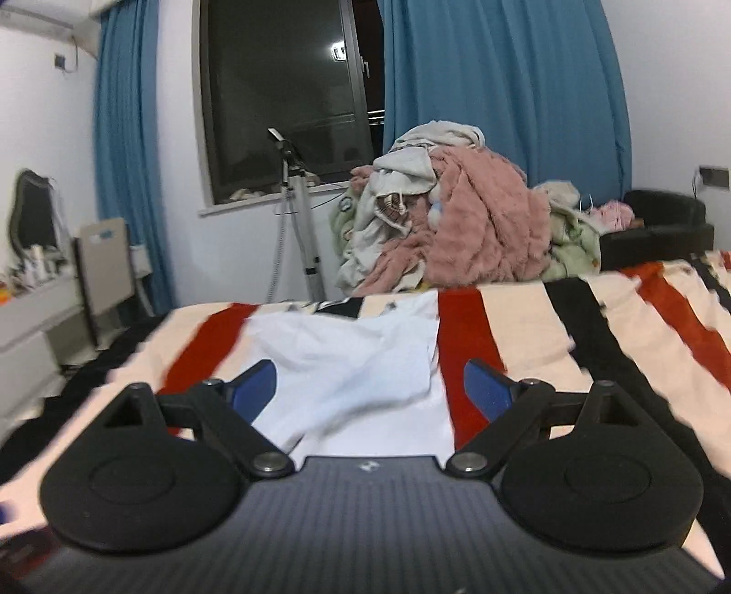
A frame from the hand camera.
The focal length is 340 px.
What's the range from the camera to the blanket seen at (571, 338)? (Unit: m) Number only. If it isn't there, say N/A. 0.43
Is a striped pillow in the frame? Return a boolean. false
